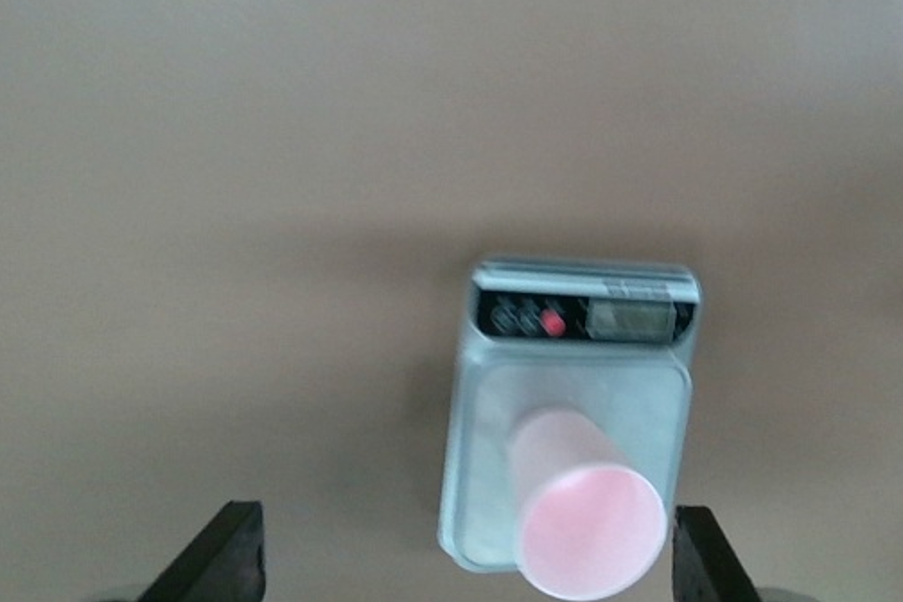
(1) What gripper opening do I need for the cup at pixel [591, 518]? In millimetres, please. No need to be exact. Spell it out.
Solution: Seventy-one millimetres.
